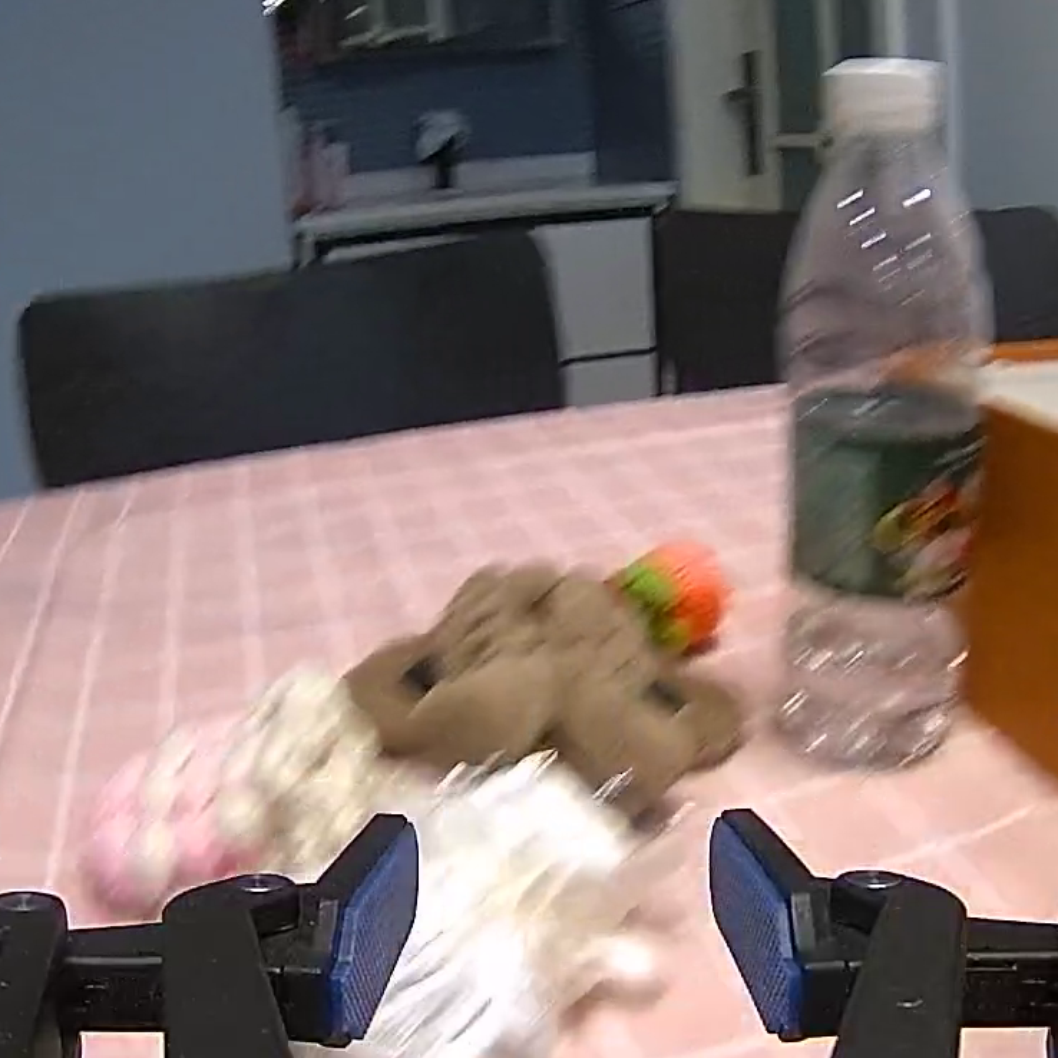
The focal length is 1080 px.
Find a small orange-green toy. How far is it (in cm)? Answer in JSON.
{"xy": [674, 594], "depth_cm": 39.0}
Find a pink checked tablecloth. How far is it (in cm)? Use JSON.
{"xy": [15, 601], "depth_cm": 50.3}
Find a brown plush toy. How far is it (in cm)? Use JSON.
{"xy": [545, 687], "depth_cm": 29.8}
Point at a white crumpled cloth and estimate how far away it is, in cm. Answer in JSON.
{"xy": [516, 916], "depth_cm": 22.1}
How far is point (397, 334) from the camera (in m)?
0.761
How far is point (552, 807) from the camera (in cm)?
24.6
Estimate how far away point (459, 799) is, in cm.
24.3
